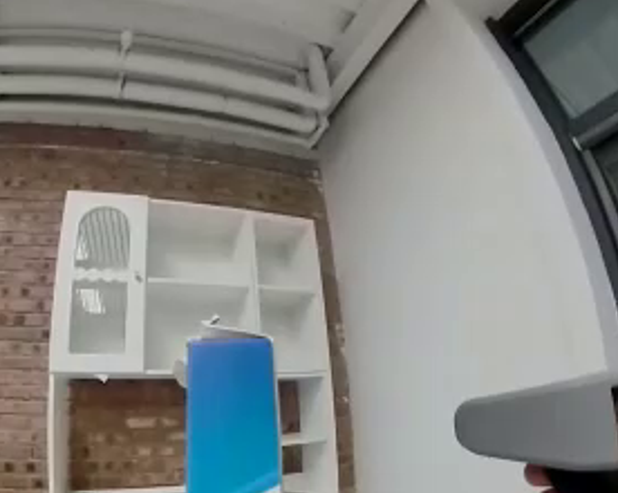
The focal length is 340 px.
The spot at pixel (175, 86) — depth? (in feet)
5.2 feet

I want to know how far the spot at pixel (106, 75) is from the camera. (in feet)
4.7 feet

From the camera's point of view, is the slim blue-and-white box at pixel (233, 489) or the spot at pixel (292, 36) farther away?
The spot at pixel (292, 36)

